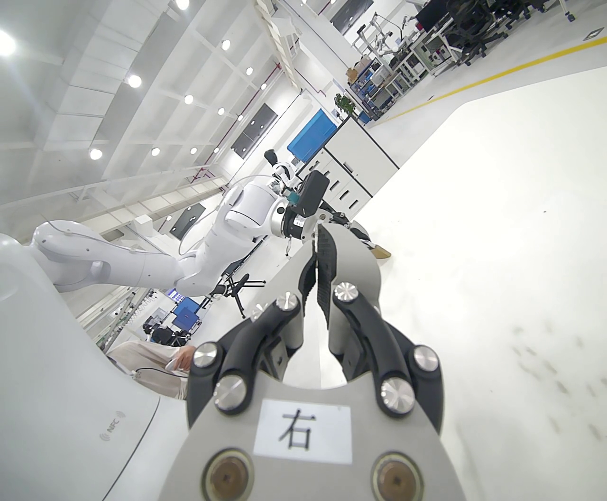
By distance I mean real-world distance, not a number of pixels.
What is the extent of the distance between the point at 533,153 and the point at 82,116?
14.681ft

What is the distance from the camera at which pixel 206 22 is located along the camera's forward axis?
3.277m

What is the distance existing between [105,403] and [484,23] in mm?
5278

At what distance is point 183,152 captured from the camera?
213.71 inches

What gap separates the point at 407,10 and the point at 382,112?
221.7cm

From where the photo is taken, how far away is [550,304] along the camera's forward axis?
168mm

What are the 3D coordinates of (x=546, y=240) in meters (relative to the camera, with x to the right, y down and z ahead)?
(0.221, 0.000, 0.200)

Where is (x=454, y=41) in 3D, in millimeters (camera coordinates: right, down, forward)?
(2374, -3274, 3457)

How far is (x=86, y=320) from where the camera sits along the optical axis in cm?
409.1

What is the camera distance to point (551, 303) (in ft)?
0.548

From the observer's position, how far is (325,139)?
2.107m

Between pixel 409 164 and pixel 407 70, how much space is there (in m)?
5.940

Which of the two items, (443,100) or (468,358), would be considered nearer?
(468,358)

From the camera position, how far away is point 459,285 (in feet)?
0.821

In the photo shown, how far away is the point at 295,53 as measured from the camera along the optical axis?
557.4 centimetres

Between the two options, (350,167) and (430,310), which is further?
(350,167)

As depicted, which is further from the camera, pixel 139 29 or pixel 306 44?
pixel 306 44
